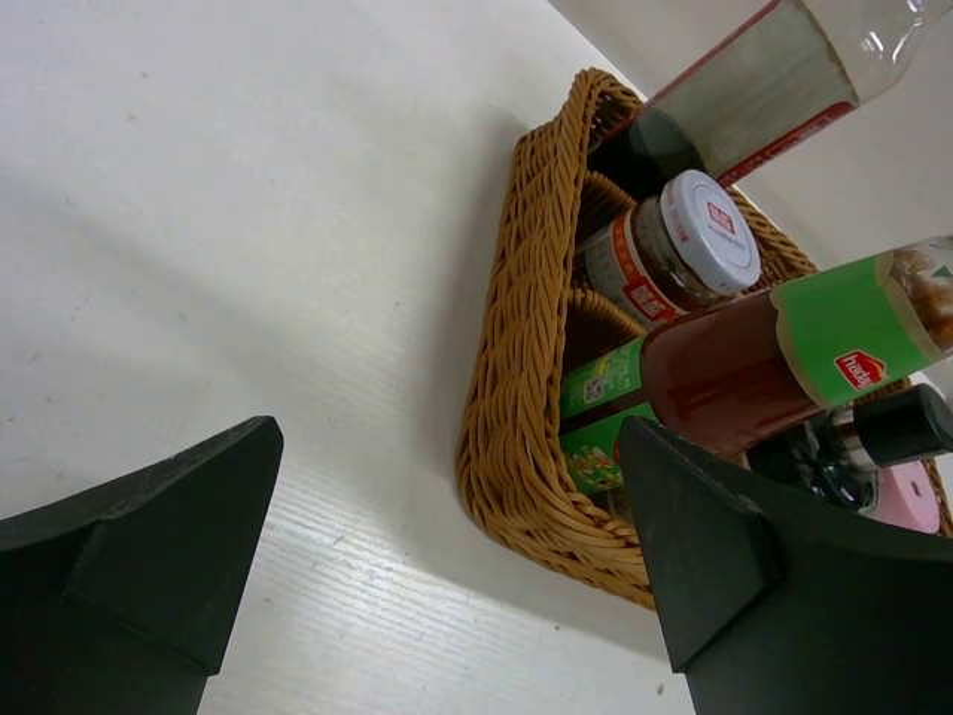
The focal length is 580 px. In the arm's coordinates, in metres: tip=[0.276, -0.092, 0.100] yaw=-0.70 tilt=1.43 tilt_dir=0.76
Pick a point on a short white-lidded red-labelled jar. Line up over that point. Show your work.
Short white-lidded red-labelled jar: pixel (676, 253)
Going straight down, the gripper lands at: (306, 507)
Gap right in the picture ≈ 0.116 m
Gap up in the picture ≈ 0.109 m
Picture right, in the arm's axes = (cos(yaw), sin(yaw)) = (cos(-0.70), sin(-0.70)) = (0.765, -0.644)
Picture up, in the arm's axes = (-sin(yaw), cos(yaw)) = (0.644, 0.765)
Move = gap right * picture right + gap up * picture up = 0.116 * (0.765, -0.644) + 0.109 * (0.644, 0.765) = (0.159, 0.009) m
Target = tip + move = (0.276, -0.092) + (0.159, 0.009) = (0.435, -0.083) m
Distance to move = sqrt(0.159^2 + 0.009^2) = 0.159 m
Lined up before the move (within 0.02 m)? 0.159 >= 0.02, so no
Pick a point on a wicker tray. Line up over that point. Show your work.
Wicker tray: pixel (547, 326)
Going straight down, the gripper lands at: (306, 507)
Gap right in the picture ≈ 0.064 m
Gap up in the picture ≈ 0.068 m
Picture right, in the arm's axes = (cos(yaw), sin(yaw)) = (cos(-0.70), sin(-0.70)) = (0.765, -0.644)
Picture up, in the arm's axes = (-sin(yaw), cos(yaw)) = (0.644, 0.765)
Move = gap right * picture right + gap up * picture up = 0.064 * (0.765, -0.644) + 0.068 * (0.644, 0.765) = (0.093, 0.011) m
Target = tip + move = (0.276, -0.092) + (0.093, 0.011) = (0.369, -0.081) m
Distance to move = sqrt(0.093^2 + 0.011^2) = 0.094 m
Lined up before the move (within 0.02 m)? 0.094 >= 0.02, so no
